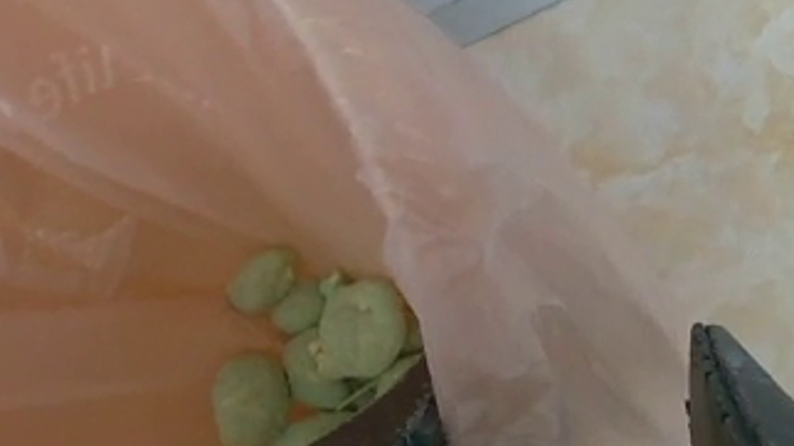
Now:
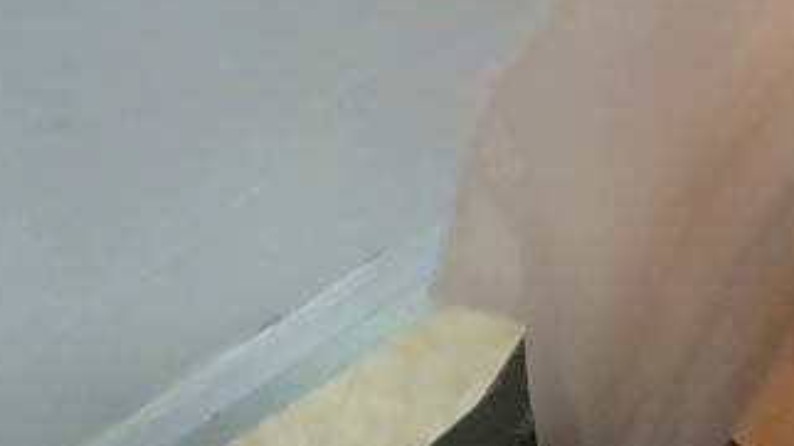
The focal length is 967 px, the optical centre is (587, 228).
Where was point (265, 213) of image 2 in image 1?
out of view
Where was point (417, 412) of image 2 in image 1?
[697, 46]
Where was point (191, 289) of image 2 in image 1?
out of view
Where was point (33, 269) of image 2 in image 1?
out of view
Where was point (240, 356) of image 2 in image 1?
out of view
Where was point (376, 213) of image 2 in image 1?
out of view
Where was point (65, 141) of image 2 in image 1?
out of view
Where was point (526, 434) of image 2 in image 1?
on the gripper
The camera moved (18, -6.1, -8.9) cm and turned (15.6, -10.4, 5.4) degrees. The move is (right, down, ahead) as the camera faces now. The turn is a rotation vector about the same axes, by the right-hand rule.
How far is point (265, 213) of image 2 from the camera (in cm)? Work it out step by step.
Same point in image 1: out of view, so can't triangulate
Depth by eye ≈ 40.8 cm
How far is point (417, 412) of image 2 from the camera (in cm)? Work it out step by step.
Same point in image 1: (697, 46)
Lens distortion: small
Without the rotation = (697, 46) rotated by (-15.6, 10.4, -5.4) degrees = (872, 292)
Parallax in x = 872 − 417 = 455 px
Pixels from centre = 872 − 587 = 285 px
Depth = (focal length × move right − pixels from centre × move ahead) ÷ parallax = (967 × 18 − 285 × (-8.9)) ÷ 455 = (17406 − (-2536.5)) ÷ 455 = 19942.5 ÷ 455 = 43.8 cm
